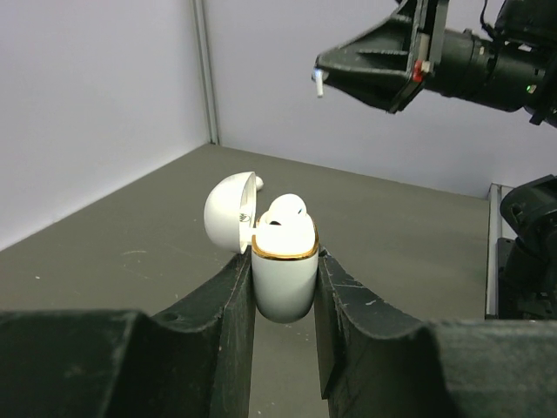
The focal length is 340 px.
Looking from the camera, how much further away is the point at x=198, y=129 than the point at x=331, y=132? Reply in plain English.
That's about 0.128 meters.
Given the point at x=339, y=385 and the point at x=85, y=38, return the one farther from the camera. Reply in plain English.
It would be the point at x=85, y=38.
Is the point at x=189, y=202 or the point at x=274, y=341 the nearer one? Reply in plain English.
Going with the point at x=274, y=341.
